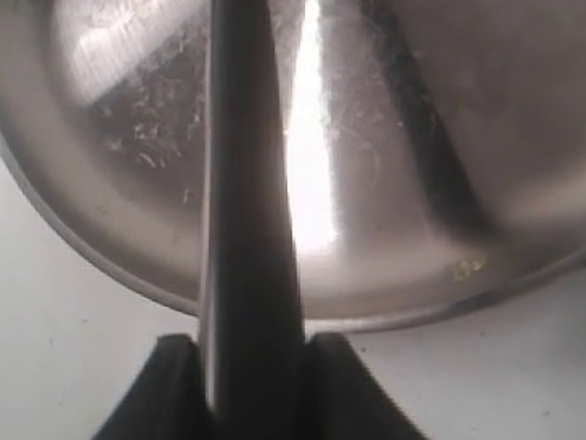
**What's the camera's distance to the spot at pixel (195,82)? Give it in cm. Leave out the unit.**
22.5

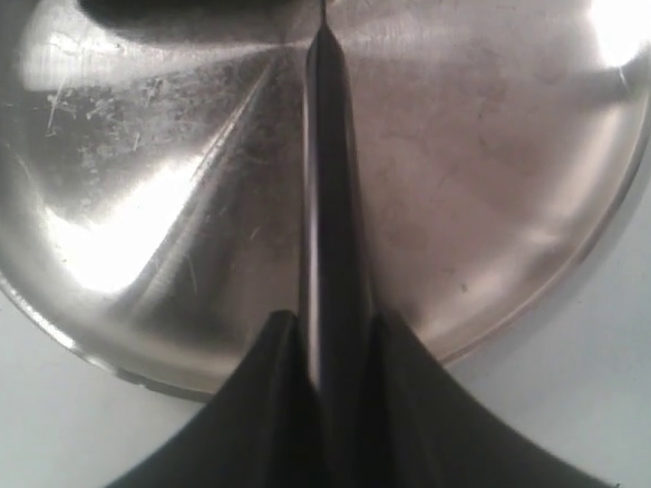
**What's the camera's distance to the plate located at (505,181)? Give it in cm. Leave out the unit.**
19.2

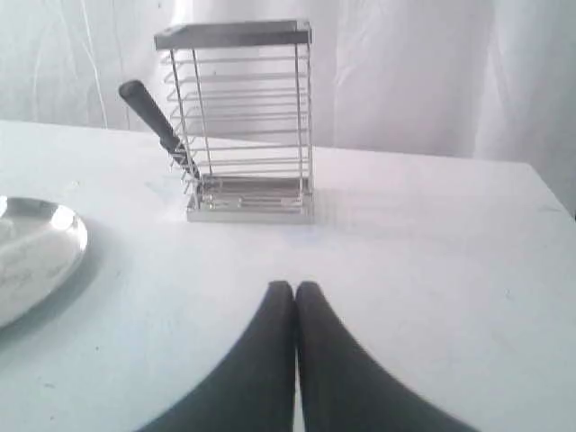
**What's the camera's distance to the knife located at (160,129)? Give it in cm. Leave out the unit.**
46.8

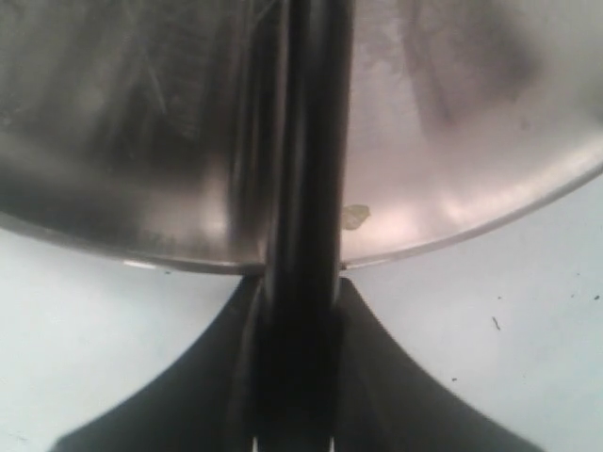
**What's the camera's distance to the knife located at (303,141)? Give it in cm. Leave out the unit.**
10.5

